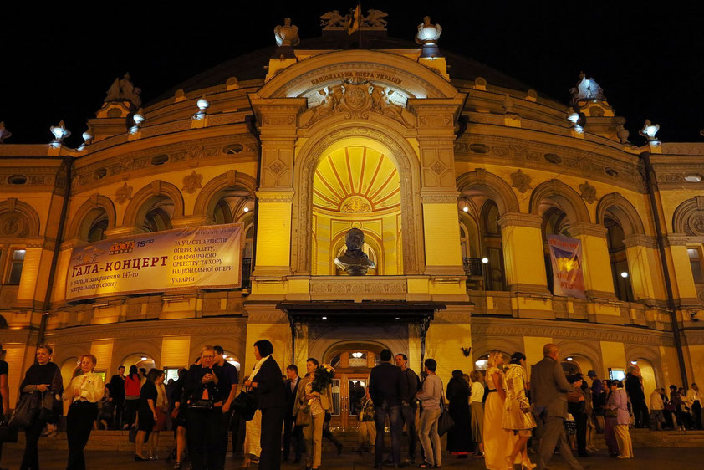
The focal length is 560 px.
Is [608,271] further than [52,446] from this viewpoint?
Yes

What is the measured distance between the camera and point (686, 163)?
2467 cm

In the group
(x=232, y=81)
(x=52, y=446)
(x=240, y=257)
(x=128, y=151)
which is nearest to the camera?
(x=52, y=446)

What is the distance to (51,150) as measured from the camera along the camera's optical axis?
25500mm

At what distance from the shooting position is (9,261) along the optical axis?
77.7 feet

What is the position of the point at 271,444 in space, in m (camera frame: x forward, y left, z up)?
(7.66, 1.11, -2.88)

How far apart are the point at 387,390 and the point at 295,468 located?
2174 millimetres

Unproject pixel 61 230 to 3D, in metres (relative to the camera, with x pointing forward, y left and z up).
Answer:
(24.22, 12.64, 0.20)

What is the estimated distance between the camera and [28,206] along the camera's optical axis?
24188 mm

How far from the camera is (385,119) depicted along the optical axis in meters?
20.4

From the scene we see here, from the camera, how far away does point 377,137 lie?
20359mm

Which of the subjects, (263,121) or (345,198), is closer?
(263,121)

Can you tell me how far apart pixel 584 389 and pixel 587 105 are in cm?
1978

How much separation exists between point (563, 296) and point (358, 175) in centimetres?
956

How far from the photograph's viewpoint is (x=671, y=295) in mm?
23078

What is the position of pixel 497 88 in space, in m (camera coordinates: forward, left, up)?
(29.80, -7.77, 7.86)

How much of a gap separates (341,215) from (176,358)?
29.4 ft

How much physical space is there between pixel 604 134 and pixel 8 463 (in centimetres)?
2791

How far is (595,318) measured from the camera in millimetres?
21391

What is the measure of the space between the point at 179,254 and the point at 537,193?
14262 millimetres

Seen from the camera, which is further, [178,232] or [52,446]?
[178,232]

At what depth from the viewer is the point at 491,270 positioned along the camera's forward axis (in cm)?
2575

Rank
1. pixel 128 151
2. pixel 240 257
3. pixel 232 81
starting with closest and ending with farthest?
pixel 240 257, pixel 128 151, pixel 232 81
